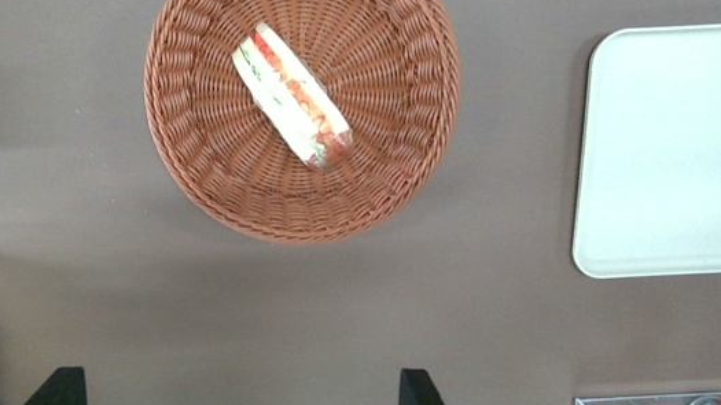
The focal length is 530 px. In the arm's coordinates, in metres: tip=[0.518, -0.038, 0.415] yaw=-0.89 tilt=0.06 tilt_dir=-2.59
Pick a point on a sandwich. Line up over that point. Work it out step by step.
Sandwich: pixel (291, 98)
Where the gripper would land: (275, 170)
Error right in the image ≈ 0.017 m
Error up in the image ≈ 0.076 m
Image right, in the arm's axes = (cos(yaw), sin(yaw)) = (cos(-0.89), sin(-0.89)) = (0.629, -0.777)
Image up, in the arm's axes = (-sin(yaw), cos(yaw)) = (0.777, 0.629)
Move = error right · image right + error up · image up = 0.017 · (0.629, -0.777) + 0.076 · (0.777, 0.629) = (0.070, 0.035) m
New position = tip + move = (0.518, -0.038) + (0.070, 0.035) = (0.588, -0.003) m
Distance to move = √(0.070² + 0.035²) = 0.078 m
Lined up before moving (within 0.02 m)? 0.078 ≥ 0.02, so no
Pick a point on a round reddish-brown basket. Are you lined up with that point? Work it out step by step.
Round reddish-brown basket: pixel (214, 146)
Where the gripper would land: (275, 170)
Error right in the image ≈ -0.062 m
Error up in the image ≈ 0.027 m
Image right, in the arm's axes = (cos(yaw), sin(yaw)) = (cos(-0.89), sin(-0.89)) = (0.629, -0.777)
Image up, in the arm's axes = (-sin(yaw), cos(yaw)) = (0.777, 0.629)
Move = error right · image right + error up · image up = -0.062 · (0.629, -0.777) + 0.027 · (0.777, 0.629) = (-0.018, 0.065) m
New position = tip + move = (0.518, -0.038) + (-0.018, 0.065) = (0.500, 0.027) m
Distance to move = √((-0.018)² + 0.065²) = 0.067 m
Lined up (within 0.02 m)? 0.067 ≥ 0.02, so no
